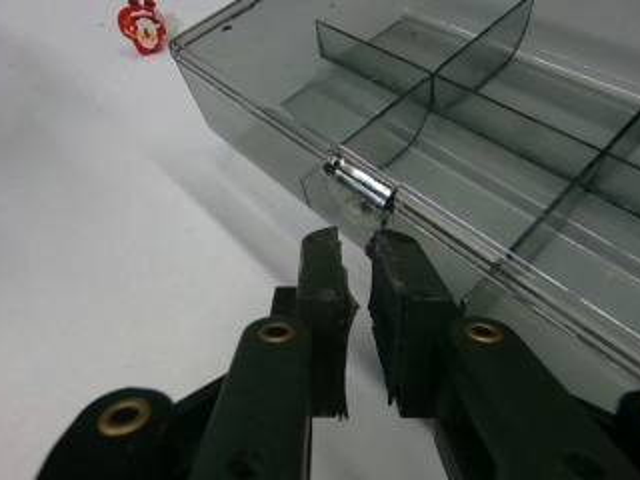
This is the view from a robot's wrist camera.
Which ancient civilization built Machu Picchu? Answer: The Inca
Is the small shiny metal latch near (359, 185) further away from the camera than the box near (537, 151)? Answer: No
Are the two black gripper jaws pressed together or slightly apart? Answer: The two black jaws are slightly apart.
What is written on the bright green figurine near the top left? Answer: The figurine is red, not green.
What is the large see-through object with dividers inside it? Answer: A clear plastic compartment box
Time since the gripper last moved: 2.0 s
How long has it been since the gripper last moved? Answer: 2.0 s
